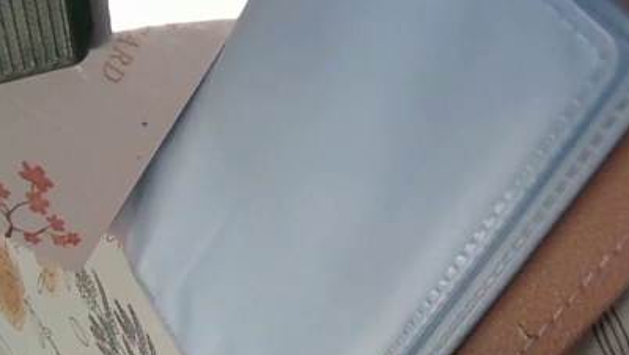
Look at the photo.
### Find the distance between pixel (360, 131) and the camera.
About 89mm

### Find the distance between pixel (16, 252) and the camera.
About 225mm

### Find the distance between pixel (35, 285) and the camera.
About 217mm

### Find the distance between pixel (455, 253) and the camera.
About 78mm

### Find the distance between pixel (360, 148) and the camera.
About 89mm

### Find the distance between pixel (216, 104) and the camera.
About 113mm

